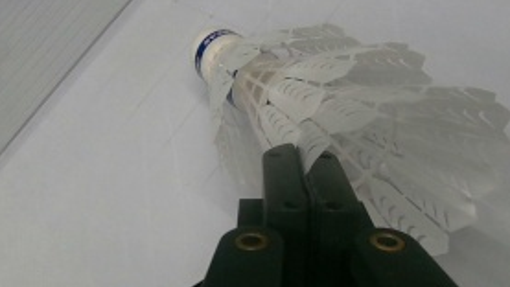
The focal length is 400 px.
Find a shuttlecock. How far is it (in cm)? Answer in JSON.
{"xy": [336, 122], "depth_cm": 11.1}
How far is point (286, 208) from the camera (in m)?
0.081
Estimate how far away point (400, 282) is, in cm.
6.2
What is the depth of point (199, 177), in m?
0.179
